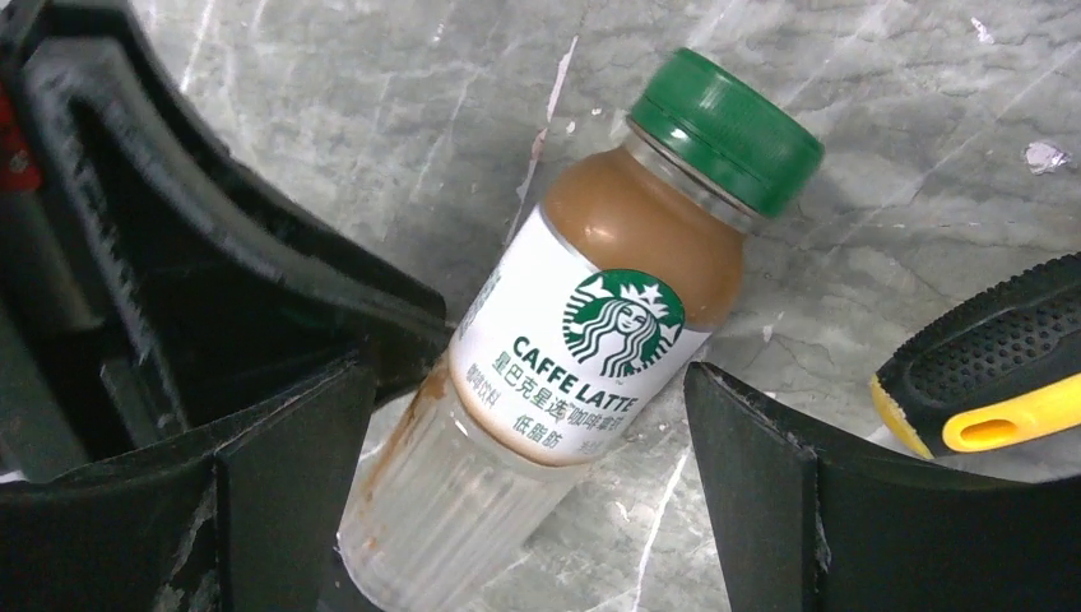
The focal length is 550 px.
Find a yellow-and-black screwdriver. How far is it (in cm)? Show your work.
Location: (978, 383)
Edges: (967, 300), (1015, 443)
Size in pixels = sqrt((1015 - 967)^2 + (443 - 300)^2) = 151 px
True size: about 2.9 cm
Distance from the camera = focal length * true size / size in pixels = 550 * 2.9 / 151 = 10.6 cm
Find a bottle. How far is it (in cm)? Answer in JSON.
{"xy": [606, 298], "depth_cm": 11.4}
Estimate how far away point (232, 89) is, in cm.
23.3
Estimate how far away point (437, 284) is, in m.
0.198
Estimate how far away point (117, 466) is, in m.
0.077
